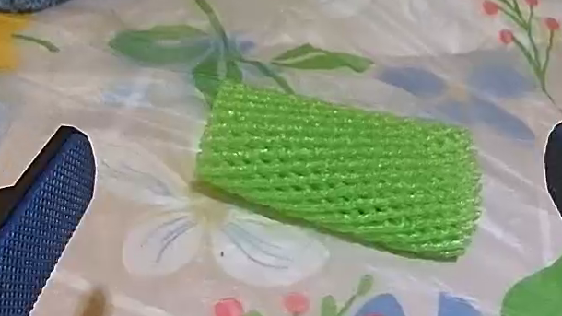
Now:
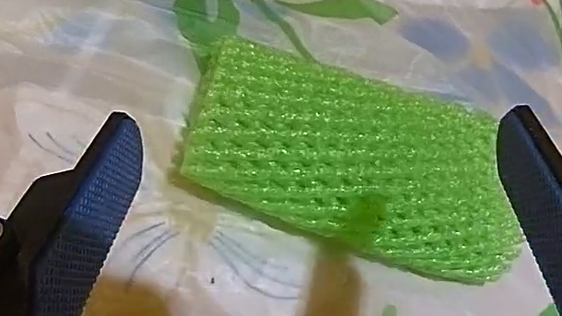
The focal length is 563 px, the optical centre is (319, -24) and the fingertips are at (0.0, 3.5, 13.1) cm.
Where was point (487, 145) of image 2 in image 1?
[442, 146]
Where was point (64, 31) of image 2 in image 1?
[112, 92]
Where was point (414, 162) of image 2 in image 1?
[372, 158]
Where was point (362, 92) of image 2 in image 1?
[328, 111]
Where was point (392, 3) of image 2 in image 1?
[370, 57]
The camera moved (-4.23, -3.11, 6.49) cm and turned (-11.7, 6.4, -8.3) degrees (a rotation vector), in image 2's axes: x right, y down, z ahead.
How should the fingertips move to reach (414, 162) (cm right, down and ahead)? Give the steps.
Match in image 1: (372, 158)
Lens distortion: small
Without the rotation = (372, 158) rotated by (11.7, -6.4, 8.3) degrees = (291, 38)
Shift in y = 38 - 162 = -124 px
Pixels from centre = 38 - (-24) = 62 px
Depth = (focal length * move down - pixels from centre * move ahead) / shift = (563 * (-3.11) - 62 * 6.49) / (-124) = (-1750.93 - 402.38) / (-124) = -2153.31 / (-124) = 17.4 cm
Right of the camera: about 3.1 cm
Down from the camera: about 6.0 cm
Offset = (right, down, depth) - fingertips = (3.1, 6.0, 17.4) - (0.0, 3.5, 13.1) = (3.1, 2.5, 4.3) cm
Would closing now pinch that exact spot? no
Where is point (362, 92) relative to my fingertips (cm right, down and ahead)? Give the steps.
Match in image 1: (328, 111)
Lens distortion: small
Without the rotation = (328, 111) rotated by (11.7, -6.4, 8.3) degrees = (255, -10)
Shift in x = 255 - 362 = -107 px
Pixels from centre = 255 - 319 = -64 px
Depth = (focal length * move right - pixels from centre * move ahead) / shift = (563 * (-4.23) - (-64) * 6.49) / (-107) = (-2381.49 - (-415.36)) / (-107) = -1966.13 / (-107) = 18.4 cm
Right of the camera = (x - centre x) * depth / focal length = (362 - 319) * 18.4 / 563 = 1.4 cm
Down from the camera = (y - centre y) * depth / focal length = (92 - (-24)) * 18.4 / 563 = 3.8 cm
Offset = (right, down, depth) - fingertips = (1.4, 3.8, 18.4) - (0.0, 3.5, 13.1) = (1.4, 0.3, 5.3) cm
Would closing now pinch that exact spot? no
